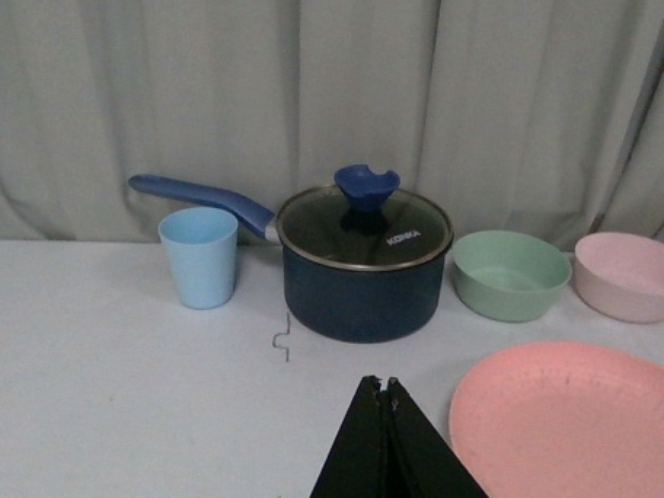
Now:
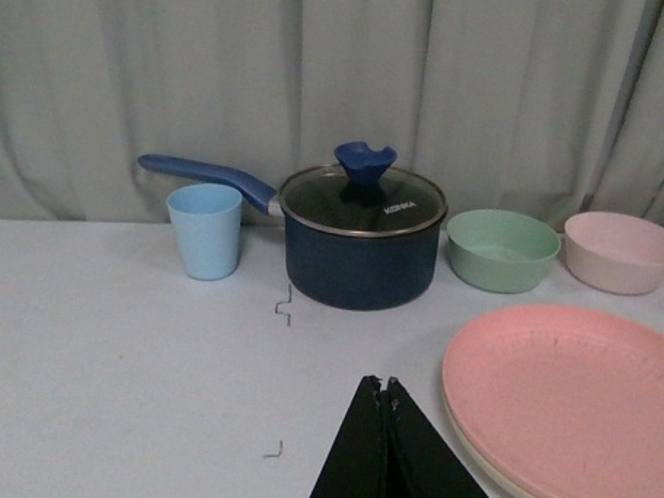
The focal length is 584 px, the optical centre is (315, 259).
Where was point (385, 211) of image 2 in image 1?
[388, 242]
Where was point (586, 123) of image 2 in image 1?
[599, 141]
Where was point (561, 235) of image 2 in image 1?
[571, 258]
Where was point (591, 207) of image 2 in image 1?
[602, 227]
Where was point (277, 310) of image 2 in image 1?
[275, 344]
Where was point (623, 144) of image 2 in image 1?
[638, 163]
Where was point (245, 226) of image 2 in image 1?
[241, 246]
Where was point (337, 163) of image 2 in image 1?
[337, 186]
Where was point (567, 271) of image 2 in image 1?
[577, 297]
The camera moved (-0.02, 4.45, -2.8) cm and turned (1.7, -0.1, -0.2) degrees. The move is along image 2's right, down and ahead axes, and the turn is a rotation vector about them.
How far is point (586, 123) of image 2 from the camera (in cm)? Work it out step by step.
Match in image 1: (599, 141)
Lens distortion: small
With the camera's turn undone = (599, 141) rotated by (-1.7, 0.1, 0.2) degrees = (599, 160)
Shift in y = 160 − 123 = 37 px
Pixels from centre = 160 − 259 = -99 px
Depth = (focal length × move down − pixels from centre × move ahead) / shift = (584 × 4.45 − (-99) × (-2.8)) / 37 = (2598.8 − 277.2) / 37 = 2321.6 / 37 = 62.7 cm
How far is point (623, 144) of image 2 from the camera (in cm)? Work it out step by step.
Match in image 1: (638, 163)
Lens distortion: small
With the camera's turn undone = (638, 163) rotated by (-1.7, 0.1, 0.2) degrees = (638, 182)
Shift in y = 182 − 144 = 38 px
Pixels from centre = 182 − 259 = -77 px
Depth = (focal length × move down − pixels from centre × move ahead) / shift = (584 × 4.45 − (-77) × (-2.8)) / 38 = (2598.8 − 215.6) / 38 = 2383.2 / 38 = 62.7 cm
